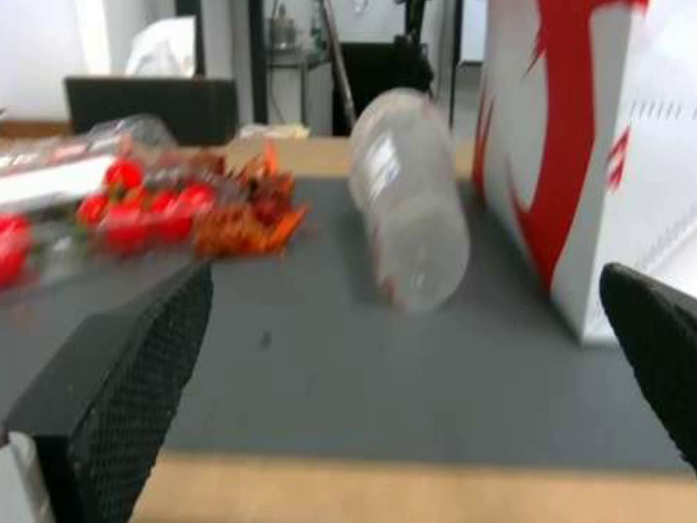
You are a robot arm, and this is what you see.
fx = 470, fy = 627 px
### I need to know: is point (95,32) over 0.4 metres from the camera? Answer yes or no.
Yes

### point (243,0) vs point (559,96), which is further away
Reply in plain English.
For point (243,0) versus point (559,96), the deeper object is point (243,0).

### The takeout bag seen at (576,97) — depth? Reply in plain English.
The distance between the lens and the takeout bag seen at (576,97) is 0.251 metres.

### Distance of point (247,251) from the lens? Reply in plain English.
The photo places point (247,251) at a depth of 0.363 metres.

